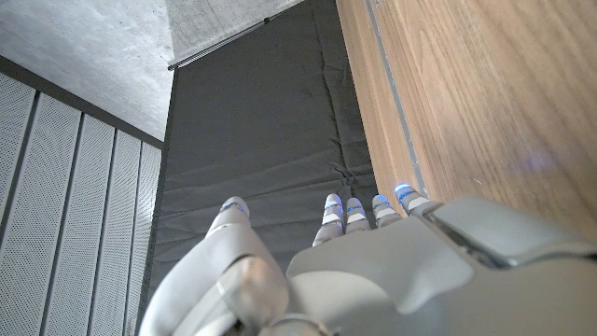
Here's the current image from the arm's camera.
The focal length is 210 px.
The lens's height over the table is 0.11 m.
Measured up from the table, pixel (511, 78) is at 0.00 m.
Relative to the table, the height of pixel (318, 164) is 0.15 m.
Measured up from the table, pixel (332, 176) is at 0.11 m.
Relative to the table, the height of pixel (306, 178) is 0.19 m.
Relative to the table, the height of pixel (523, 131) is 0.00 m.
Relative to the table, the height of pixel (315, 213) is 0.18 m.
